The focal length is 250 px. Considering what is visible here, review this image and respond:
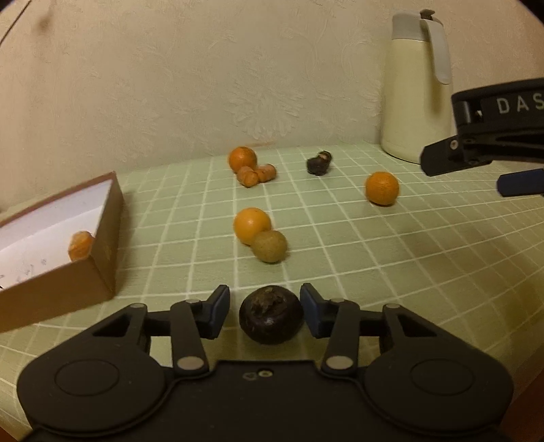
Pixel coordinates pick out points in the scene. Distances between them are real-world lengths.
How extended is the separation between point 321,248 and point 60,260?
0.285 m

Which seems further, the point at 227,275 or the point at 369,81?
the point at 369,81

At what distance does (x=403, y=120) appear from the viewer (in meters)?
0.345

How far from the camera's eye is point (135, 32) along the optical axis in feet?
0.986

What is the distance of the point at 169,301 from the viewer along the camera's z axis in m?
0.176

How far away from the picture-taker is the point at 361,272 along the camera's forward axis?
0.187 metres

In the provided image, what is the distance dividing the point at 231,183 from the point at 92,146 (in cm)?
32.9

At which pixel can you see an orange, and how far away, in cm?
(251,225), 20.8 cm

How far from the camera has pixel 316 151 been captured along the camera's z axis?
1.392 feet

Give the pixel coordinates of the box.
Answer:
[101, 238]

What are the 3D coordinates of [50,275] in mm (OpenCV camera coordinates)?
(-164, 34, 138)

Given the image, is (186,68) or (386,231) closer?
(386,231)

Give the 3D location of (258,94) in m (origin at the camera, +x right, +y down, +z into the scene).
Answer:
(-0.015, -0.243, 0.406)

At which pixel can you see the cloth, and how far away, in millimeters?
(374, 258), 198 millimeters

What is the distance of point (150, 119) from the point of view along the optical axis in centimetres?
40.2

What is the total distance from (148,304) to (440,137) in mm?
460

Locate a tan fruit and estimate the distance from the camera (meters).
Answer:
(269, 246), 0.192 meters

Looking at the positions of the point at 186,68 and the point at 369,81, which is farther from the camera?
the point at 369,81

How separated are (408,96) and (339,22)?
19.1 cm

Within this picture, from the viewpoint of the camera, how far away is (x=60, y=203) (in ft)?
0.929

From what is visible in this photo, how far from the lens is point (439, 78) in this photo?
0.792ft

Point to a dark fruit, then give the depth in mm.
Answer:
(271,319), 127 mm
